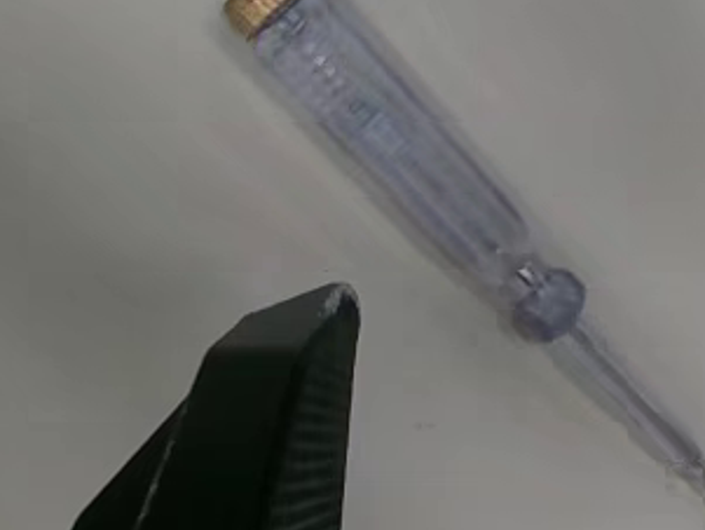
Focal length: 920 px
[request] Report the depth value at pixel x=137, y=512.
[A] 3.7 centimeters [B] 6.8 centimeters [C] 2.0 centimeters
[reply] B
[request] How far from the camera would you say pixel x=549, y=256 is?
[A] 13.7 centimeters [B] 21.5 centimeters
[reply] A
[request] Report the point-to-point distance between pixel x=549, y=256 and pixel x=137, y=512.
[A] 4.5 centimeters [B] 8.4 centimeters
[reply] B
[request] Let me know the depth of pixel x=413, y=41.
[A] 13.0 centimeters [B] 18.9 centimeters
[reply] A
